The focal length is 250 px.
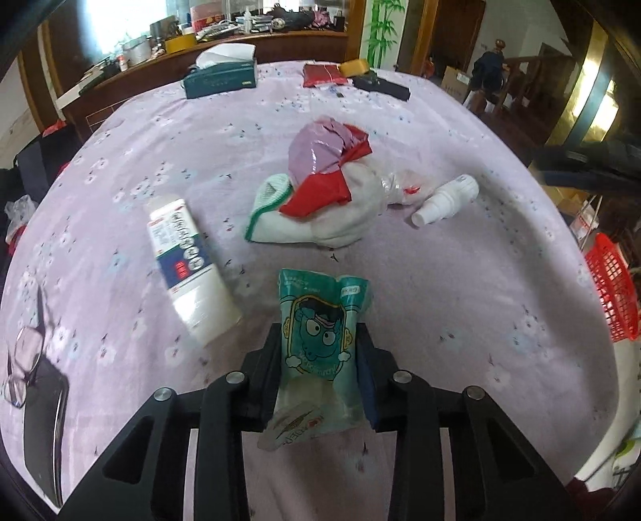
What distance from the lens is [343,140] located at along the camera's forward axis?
14.2cm

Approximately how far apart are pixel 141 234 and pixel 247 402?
0.671 feet

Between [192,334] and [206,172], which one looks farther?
[206,172]

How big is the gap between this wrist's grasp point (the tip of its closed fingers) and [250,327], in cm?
5.3

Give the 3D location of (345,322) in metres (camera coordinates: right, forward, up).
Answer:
(0.012, 0.111, -0.025)

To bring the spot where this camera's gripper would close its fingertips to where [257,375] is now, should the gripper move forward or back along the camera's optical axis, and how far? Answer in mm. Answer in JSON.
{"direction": "back", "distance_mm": 50}

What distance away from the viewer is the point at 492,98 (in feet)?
6.205

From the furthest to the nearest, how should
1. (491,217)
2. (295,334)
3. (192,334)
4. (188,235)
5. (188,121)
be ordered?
(188,121) > (491,217) > (188,235) > (192,334) > (295,334)

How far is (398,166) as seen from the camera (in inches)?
9.98

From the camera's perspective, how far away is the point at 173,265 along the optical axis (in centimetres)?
13.8

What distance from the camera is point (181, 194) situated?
0.217 m

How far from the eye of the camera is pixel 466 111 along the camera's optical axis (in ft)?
1.316

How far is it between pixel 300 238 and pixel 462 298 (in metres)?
0.136

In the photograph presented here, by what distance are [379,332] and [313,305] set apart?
0.069 metres

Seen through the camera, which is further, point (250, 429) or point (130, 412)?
point (130, 412)

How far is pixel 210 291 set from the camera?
13.6 centimetres

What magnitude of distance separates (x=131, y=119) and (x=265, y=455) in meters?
0.605

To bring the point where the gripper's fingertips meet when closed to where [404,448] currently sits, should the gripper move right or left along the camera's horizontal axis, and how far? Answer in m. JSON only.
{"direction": "right", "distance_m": 0.023}

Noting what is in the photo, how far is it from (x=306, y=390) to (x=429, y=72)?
4.752 meters

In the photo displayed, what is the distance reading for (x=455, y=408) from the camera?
0.062 m

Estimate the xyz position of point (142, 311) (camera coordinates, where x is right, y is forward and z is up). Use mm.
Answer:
(-137, 153, -35)

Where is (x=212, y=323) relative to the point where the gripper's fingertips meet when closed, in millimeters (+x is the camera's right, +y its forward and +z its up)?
(-63, 3, 1)

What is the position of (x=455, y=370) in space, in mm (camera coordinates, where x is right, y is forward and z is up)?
(97, 145, -73)

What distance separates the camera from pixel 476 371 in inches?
5.64

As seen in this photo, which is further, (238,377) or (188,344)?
(188,344)

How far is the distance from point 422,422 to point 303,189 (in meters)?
0.133

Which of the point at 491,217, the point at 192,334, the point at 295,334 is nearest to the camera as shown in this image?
the point at 295,334
